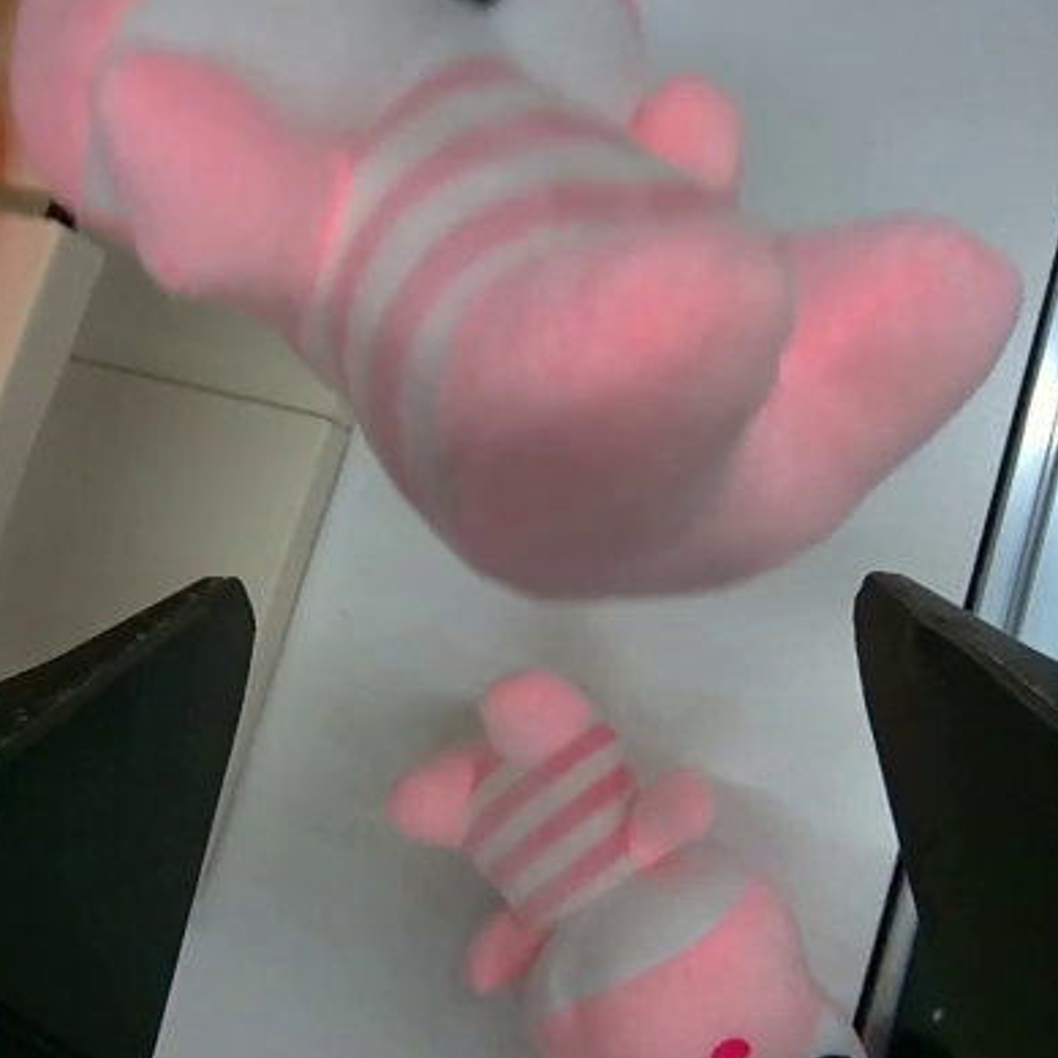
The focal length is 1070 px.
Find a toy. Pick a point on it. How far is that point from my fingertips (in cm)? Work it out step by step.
Where the fingertips would meet: pixel (548, 606), depth ≈ 14.9 cm
Toy: pixel (656, 956), depth ≈ 37.5 cm
Ahead = object depth - fingertip depth = 37.5 - 14.9 = 22.6 cm
Right of the fingertips ≈ 4.0 cm
Down from the fingertips ≈ 15.4 cm
Distance = √(ahead² + right² + down²) = √(22.6² + 4.0² + 15.4²) = 27.6 cm
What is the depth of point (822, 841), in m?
0.449
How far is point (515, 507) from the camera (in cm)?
16.1
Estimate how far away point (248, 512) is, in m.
0.519
